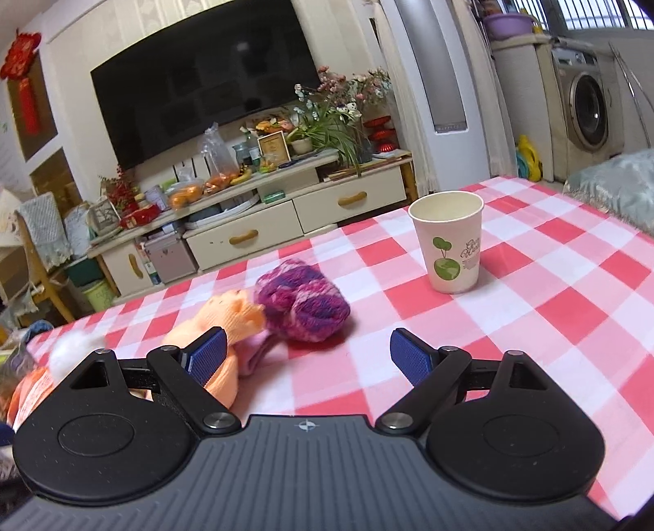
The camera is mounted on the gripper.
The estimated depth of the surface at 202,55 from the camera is 1184 mm.
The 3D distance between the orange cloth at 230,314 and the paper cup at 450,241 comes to 187 mm.
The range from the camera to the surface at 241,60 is 1225 mm.
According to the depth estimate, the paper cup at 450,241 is 243 mm from the camera.
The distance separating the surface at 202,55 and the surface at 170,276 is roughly 1101 mm.
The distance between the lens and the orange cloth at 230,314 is 213 mm.
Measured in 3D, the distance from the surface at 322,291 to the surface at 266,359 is 85 mm.
